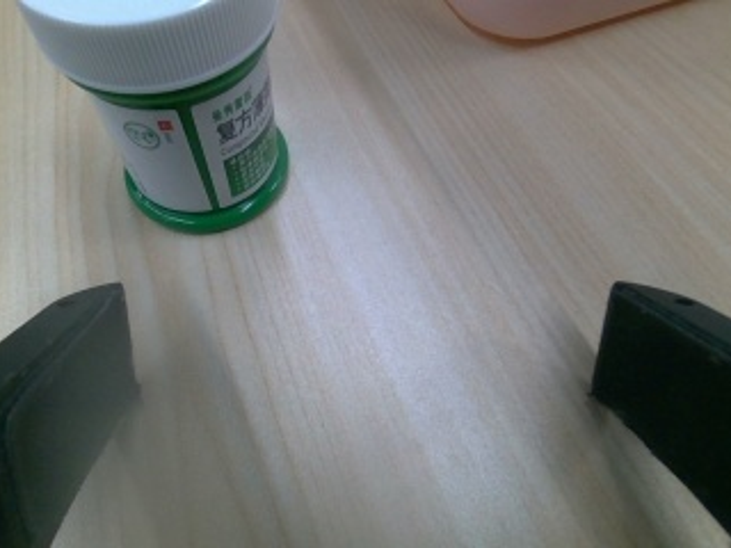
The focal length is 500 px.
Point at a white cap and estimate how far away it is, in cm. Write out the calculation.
Location: (131, 46)
Edge pixels: (42, 46), (259, 46)
Size in pixels = 259 - 42 = 217 px
Physical size ~ 3.2 cm
Distance from the camera = focal length * physical size / size in pixels = 500 * 3.2 / 217 = 7.4 cm
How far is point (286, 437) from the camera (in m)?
0.10
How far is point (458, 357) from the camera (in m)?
0.10
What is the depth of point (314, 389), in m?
0.10
